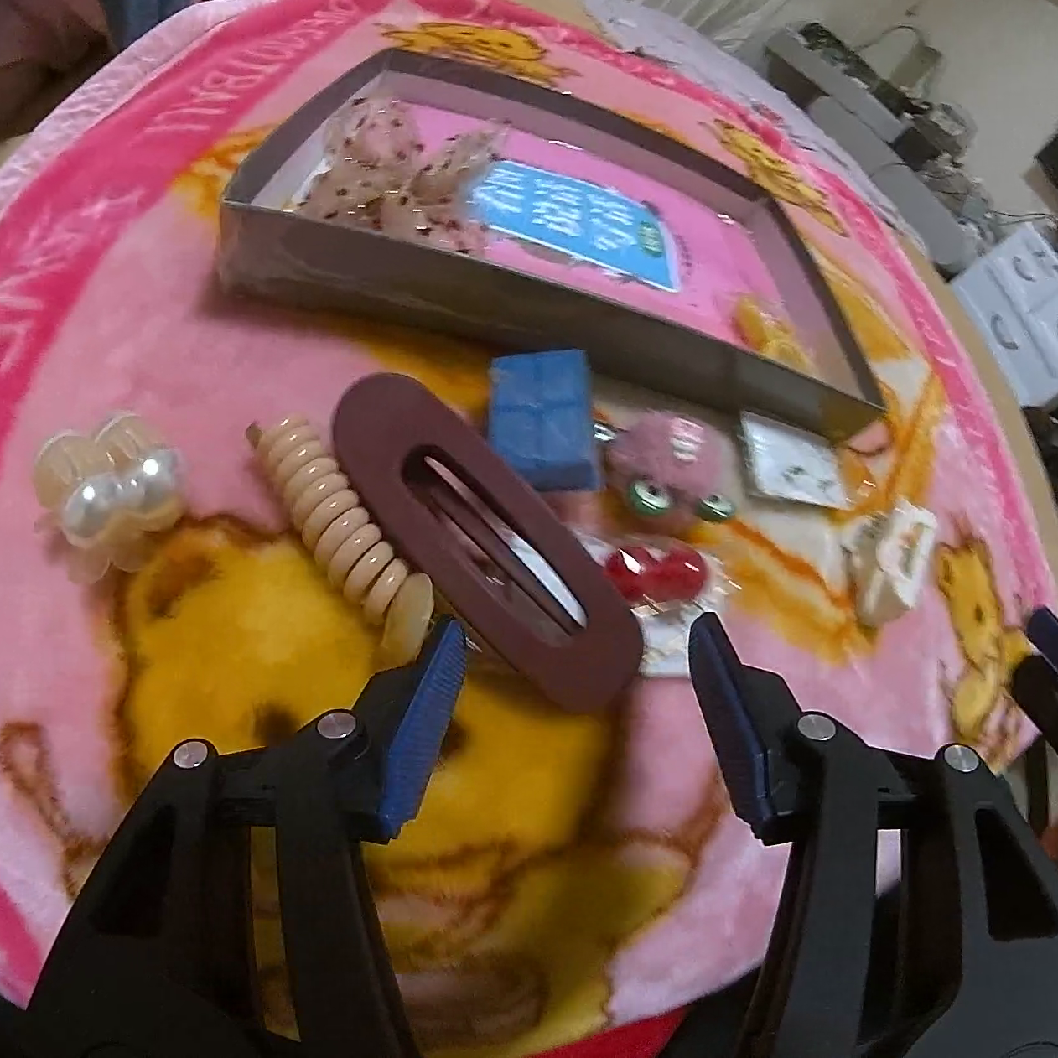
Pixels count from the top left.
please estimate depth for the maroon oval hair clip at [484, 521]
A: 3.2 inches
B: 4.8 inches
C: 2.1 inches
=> B
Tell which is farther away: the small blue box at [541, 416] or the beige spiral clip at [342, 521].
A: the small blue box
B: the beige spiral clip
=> A
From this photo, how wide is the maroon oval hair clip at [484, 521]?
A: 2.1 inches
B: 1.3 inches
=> B
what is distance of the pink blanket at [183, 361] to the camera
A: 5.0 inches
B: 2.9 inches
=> A
